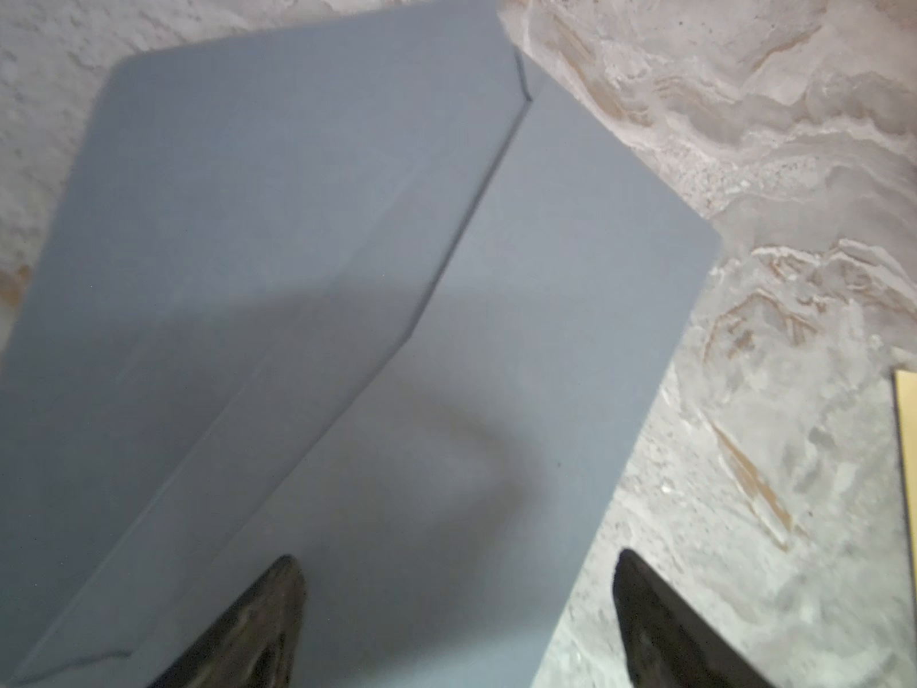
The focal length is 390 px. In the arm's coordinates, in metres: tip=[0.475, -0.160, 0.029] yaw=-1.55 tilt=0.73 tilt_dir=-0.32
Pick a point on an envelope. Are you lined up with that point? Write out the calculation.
Envelope: at (370, 273)
Going straight down, the gripper lands at: (445, 555)
Offset right in the picture: about -0.023 m
Offset up in the picture: about 0.075 m
Picture right, in the arm's axes = (cos(yaw), sin(yaw)) = (cos(-1.55), sin(-1.55)) = (0.021, -1.000)
Picture up, in the arm's axes = (-sin(yaw), cos(yaw)) = (1.000, 0.021)
Move = offset right * picture right + offset up * picture up = -0.023 * (0.021, -1.000) + 0.075 * (1.000, 0.021) = (0.075, 0.025) m
Target = tip + move = (0.475, -0.160) + (0.075, 0.025) = (0.550, -0.135) m
Length of the move = sqrt(0.075^2 + 0.025^2) = 0.079 m
Lined up (within 0.02 m)? 0.079 >= 0.02, so no
